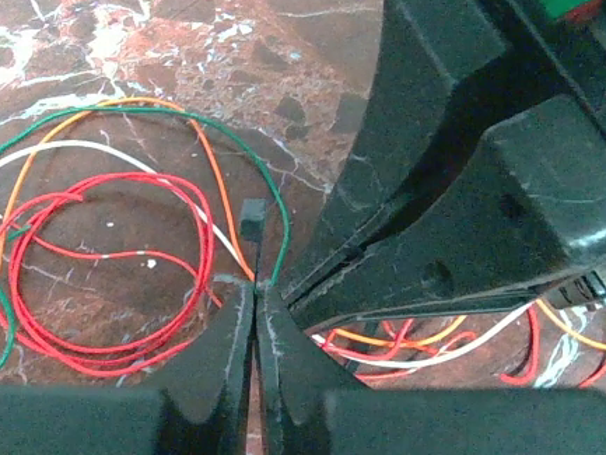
Question: how far behind the point at 254,300, depth-wise, is the point at 223,163? Reply in plain English.
Answer: Just about 4 inches.

Question: Where along the depth axis is the point at 490,342, counting from the camera? Reply in plain English.
Answer: It's roughly 9 inches from the lens.

Question: What's the additional depth of the point at 146,105 compared with the point at 283,279? Reply in plain English.
Answer: Around 4 inches deeper.

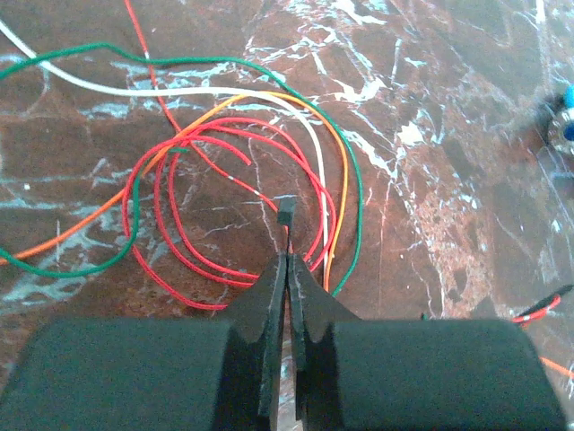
Question: Where along the depth axis is the point at 276,126, counting from the camera? Reply in plain English.
Answer: It's roughly 7 inches from the lens.

Question: What's the additional depth of the point at 445,141 compared with the point at 205,401? Reply in plain English.
Answer: Around 8 inches deeper.

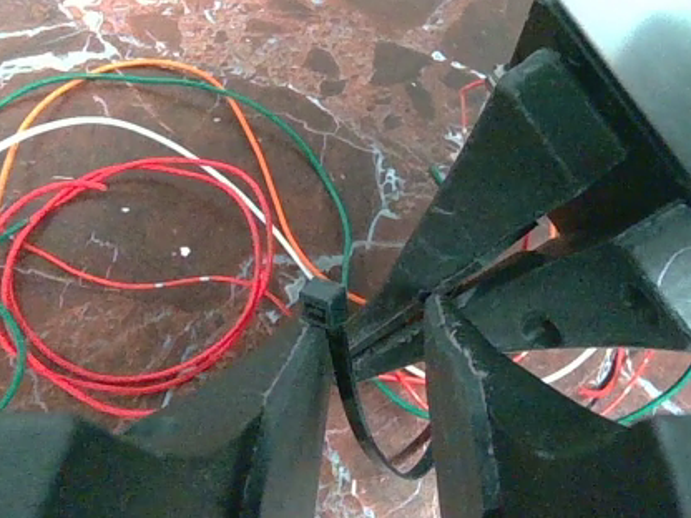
Question: Where along the depth axis is the point at 354,128, counting from the camera? Reply in plain English.
Answer: It's roughly 10 inches from the lens.

Question: What's the additional depth of the point at 411,17 compared with the point at 454,278? Reply in plain English.
Answer: Around 6 inches deeper.

